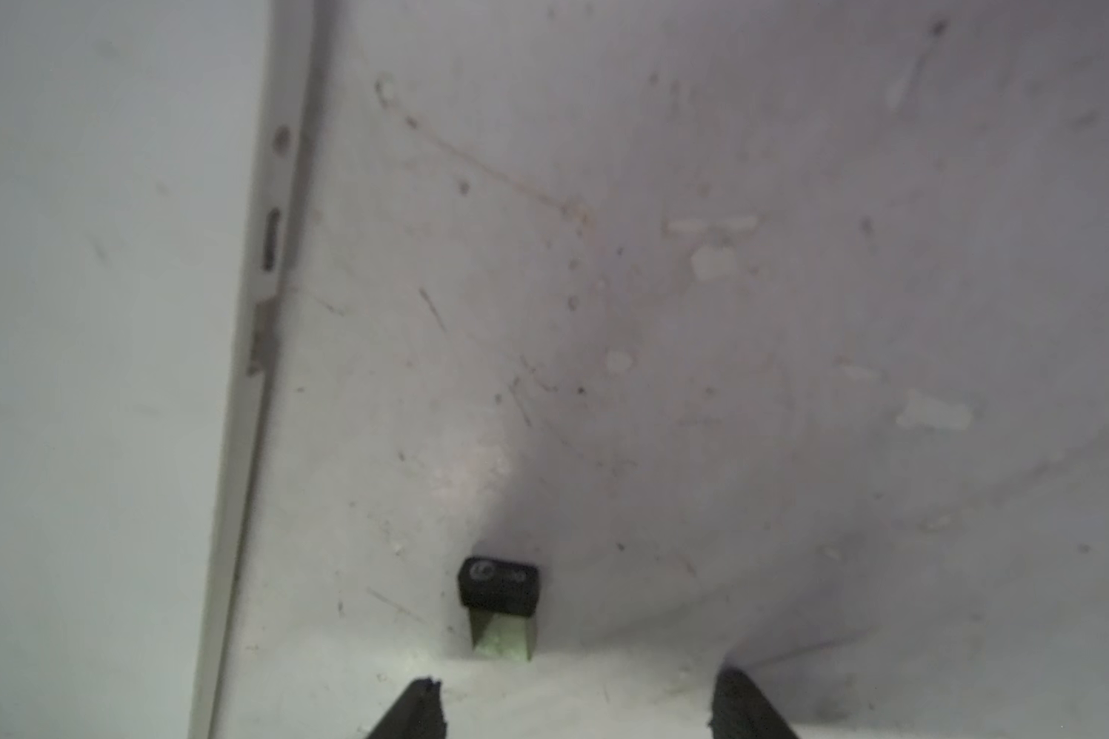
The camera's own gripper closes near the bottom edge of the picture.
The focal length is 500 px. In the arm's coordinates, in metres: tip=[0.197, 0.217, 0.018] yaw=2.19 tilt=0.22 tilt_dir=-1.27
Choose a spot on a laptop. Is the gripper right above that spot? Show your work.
Laptop: pixel (64, 369)
Where the gripper would land: (583, 675)
Offset right in the image ≈ -0.079 m
Offset up in the image ≈ 0.061 m
Image right, in the arm's axes = (cos(yaw), sin(yaw)) = (cos(2.19), sin(2.19)) = (-0.580, 0.814)
Image up, in the arm's axes = (-sin(yaw), cos(yaw)) = (-0.814, -0.580)
Move = offset right × image right + offset up × image up = -0.079 × (-0.580, 0.814) + 0.061 × (-0.814, -0.580) = (-0.004, -0.100) m
New position = tip + move = (0.197, 0.217) + (-0.004, -0.100) = (0.193, 0.117) m
Distance to move = √((-0.004)² + (-0.100)²) = 0.100 m
Lined up (within 0.02 m)? 0.100 ≥ 0.02, so no
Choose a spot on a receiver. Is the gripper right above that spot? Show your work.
Receiver: pixel (499, 603)
Where the gripper would land: (583, 675)
Offset right in the image ≈ -0.015 m
Offset up in the image ≈ 0.019 m
Image right, in the arm's axes = (cos(yaw), sin(yaw)) = (cos(2.19), sin(2.19)) = (-0.580, 0.814)
Image up, in the arm's axes = (-sin(yaw), cos(yaw)) = (-0.814, -0.580)
Move = offset right × image right + offset up × image up = -0.015 × (-0.580, 0.814) + 0.019 × (-0.814, -0.580) = (-0.007, -0.023) m
New position = tip + move = (0.197, 0.217) + (-0.007, -0.023) = (0.190, 0.194) m
Distance to move = √((-0.007)² + (-0.023)²) = 0.024 m
Lined up (within 0.02 m)? 0.024 ≥ 0.02, so no
